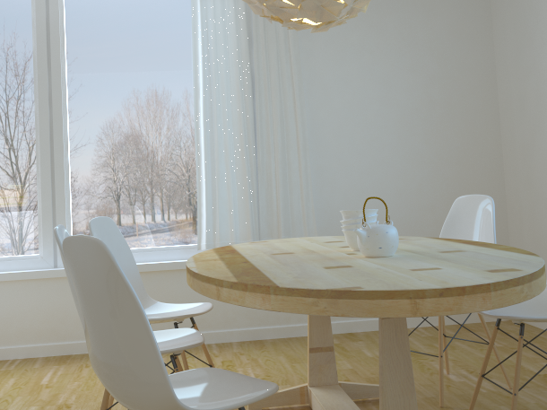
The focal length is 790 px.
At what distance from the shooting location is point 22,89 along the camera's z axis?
5196mm

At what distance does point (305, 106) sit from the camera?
5287mm

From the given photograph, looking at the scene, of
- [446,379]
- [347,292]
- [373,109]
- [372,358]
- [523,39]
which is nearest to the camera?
[347,292]

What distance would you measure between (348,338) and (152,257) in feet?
4.51

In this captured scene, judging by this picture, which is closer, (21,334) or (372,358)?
(372,358)

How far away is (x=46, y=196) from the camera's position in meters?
5.20

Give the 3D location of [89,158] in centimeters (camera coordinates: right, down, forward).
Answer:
(-122, -31, 526)

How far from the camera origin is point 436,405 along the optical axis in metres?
3.60

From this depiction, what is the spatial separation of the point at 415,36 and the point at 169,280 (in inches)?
92.8

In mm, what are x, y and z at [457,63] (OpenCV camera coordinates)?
(1288, -988, 5484)

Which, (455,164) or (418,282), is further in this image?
(455,164)

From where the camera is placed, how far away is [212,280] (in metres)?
2.47

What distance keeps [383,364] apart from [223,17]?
3.33m

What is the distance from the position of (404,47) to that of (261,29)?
102 centimetres

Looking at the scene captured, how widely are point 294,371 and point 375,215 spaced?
61.3 inches

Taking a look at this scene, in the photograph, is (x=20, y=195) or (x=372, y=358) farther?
(x=20, y=195)

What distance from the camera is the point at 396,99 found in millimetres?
5429

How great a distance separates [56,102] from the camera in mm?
5194

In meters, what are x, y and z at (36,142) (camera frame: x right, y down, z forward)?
(-1.56, -0.41, 5.20)

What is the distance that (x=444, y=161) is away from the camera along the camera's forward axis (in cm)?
548

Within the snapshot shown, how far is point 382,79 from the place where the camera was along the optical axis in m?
5.42

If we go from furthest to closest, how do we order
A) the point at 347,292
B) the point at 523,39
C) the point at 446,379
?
1. the point at 523,39
2. the point at 446,379
3. the point at 347,292

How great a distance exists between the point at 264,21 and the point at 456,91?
143 centimetres
